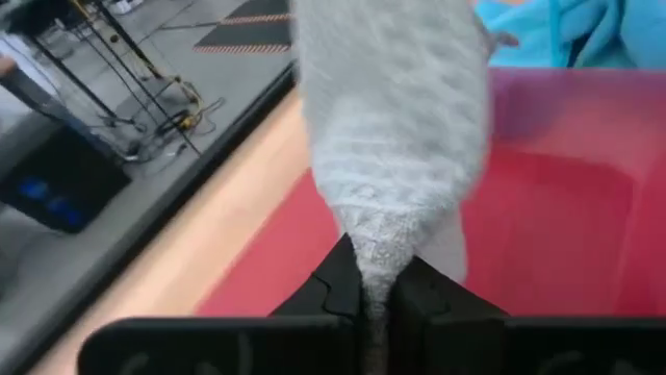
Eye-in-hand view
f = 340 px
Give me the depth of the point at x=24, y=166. About 1.74 m.
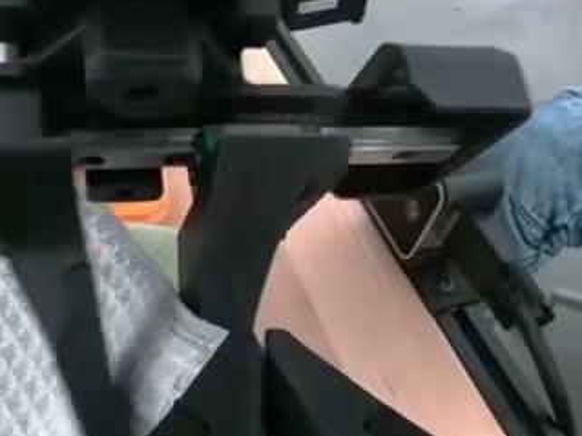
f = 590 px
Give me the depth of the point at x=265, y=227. About 0.13 m.
